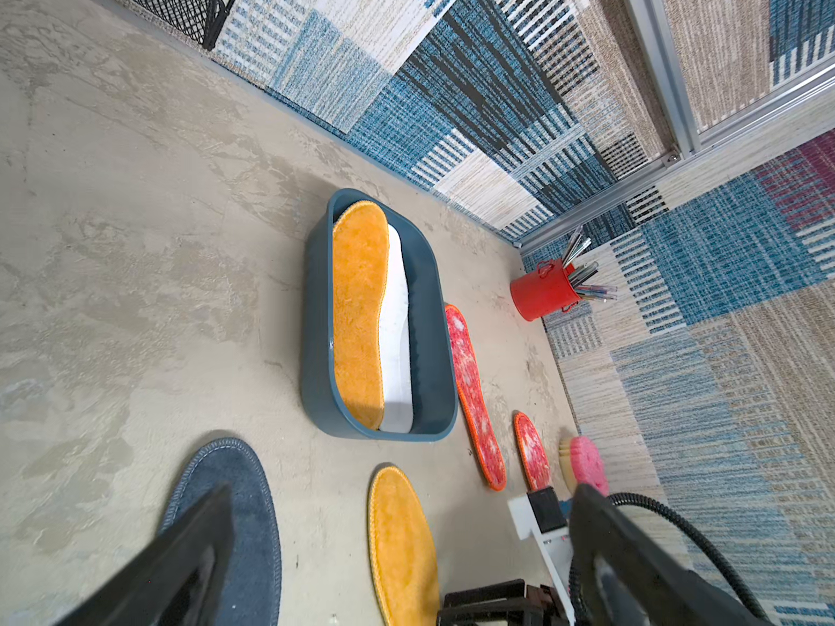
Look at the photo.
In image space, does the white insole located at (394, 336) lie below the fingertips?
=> no
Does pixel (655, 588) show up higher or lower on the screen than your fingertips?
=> lower
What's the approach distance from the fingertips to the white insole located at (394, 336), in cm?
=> 29.5
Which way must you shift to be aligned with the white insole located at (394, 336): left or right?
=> left
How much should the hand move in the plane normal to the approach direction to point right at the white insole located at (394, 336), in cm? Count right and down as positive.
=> (-1.2, 14.4)
